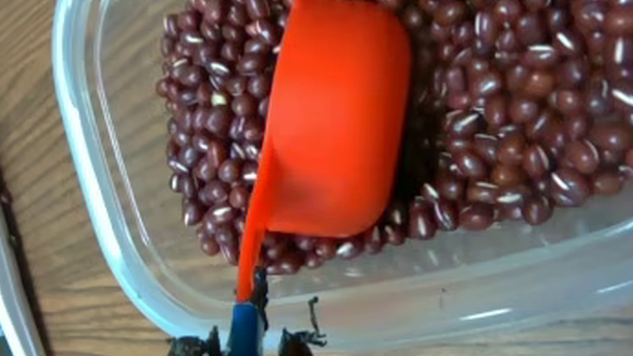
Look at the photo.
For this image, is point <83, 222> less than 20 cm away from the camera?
No

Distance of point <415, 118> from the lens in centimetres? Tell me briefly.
It's 14.1 cm away.

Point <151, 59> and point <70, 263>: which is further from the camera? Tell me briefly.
I think point <70, 263>.

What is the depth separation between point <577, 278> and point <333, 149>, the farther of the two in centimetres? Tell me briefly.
By about 2.8 cm.

